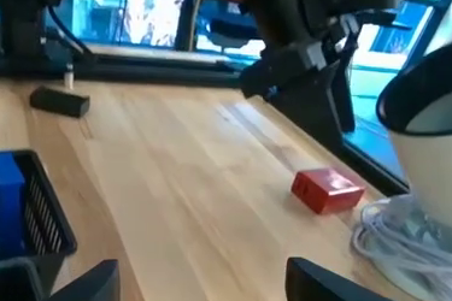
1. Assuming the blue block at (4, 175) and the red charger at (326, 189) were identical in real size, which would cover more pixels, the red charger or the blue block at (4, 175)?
the blue block
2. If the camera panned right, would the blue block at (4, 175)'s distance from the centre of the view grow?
yes
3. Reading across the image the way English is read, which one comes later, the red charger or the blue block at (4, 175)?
the red charger
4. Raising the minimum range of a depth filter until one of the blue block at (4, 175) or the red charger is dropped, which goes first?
the blue block
